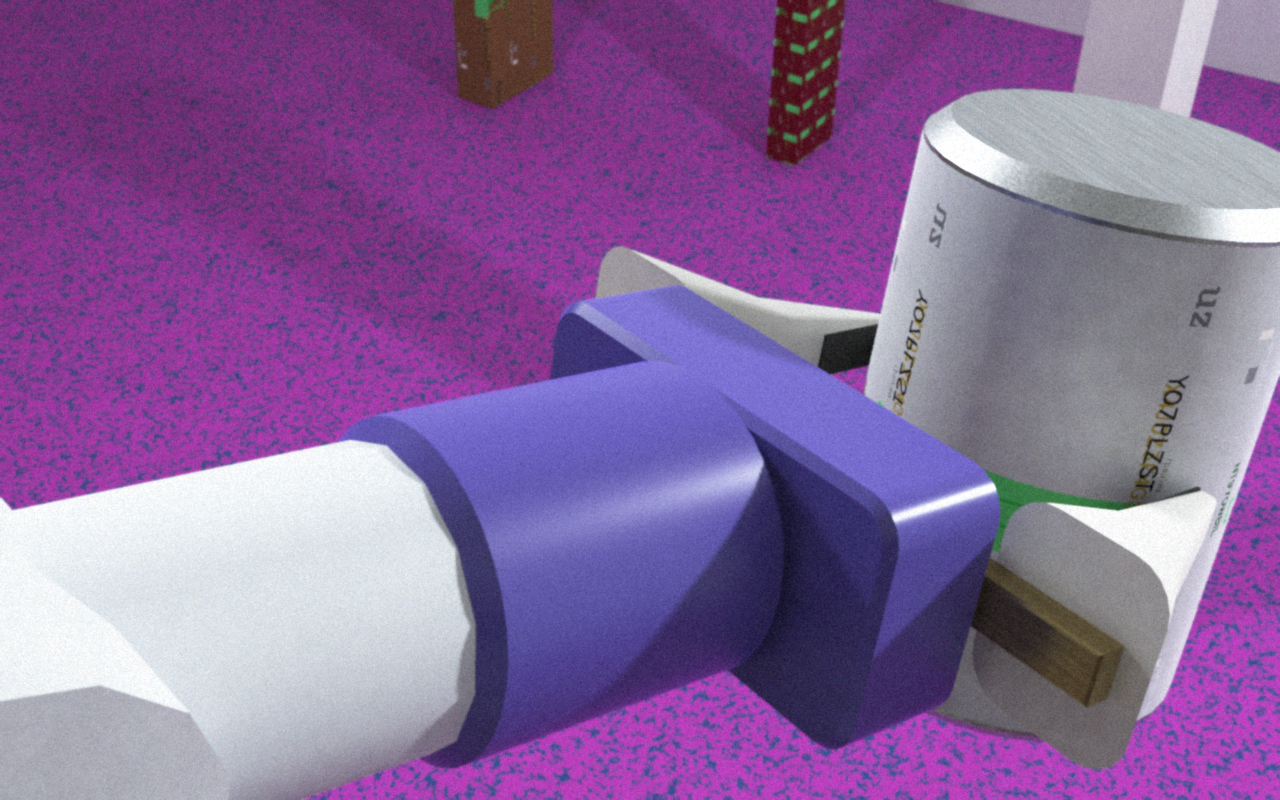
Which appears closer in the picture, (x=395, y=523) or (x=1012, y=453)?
(x=395, y=523)

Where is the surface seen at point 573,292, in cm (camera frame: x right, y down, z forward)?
(-9.5, -15.3, 233.6)

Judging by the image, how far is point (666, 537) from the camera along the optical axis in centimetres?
23.0

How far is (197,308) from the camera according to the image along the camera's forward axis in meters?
2.287

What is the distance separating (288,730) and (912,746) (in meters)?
1.547

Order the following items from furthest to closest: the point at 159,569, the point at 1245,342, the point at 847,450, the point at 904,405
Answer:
the point at 904,405
the point at 1245,342
the point at 847,450
the point at 159,569

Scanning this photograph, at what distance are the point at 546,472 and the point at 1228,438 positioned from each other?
0.135 m

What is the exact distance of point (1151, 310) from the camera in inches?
10.72

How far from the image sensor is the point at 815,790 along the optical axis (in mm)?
1632

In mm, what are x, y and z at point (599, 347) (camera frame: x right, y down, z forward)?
(-7, -9, 276)

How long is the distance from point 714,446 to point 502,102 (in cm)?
260.8

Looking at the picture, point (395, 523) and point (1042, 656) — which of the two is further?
point (1042, 656)

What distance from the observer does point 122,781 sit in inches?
6.88

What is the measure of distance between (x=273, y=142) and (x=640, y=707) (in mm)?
1350

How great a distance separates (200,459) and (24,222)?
26.42 inches

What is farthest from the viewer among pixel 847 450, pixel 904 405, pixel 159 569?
pixel 904 405

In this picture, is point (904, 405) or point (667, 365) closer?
point (667, 365)

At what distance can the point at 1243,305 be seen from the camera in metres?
0.275

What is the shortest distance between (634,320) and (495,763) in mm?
1435

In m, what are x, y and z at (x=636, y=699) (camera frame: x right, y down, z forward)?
(-0.001, 0.044, 0.242)

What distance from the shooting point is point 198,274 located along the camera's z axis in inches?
92.74

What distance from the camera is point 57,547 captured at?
0.628ft

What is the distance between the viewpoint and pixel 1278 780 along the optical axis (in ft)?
5.422
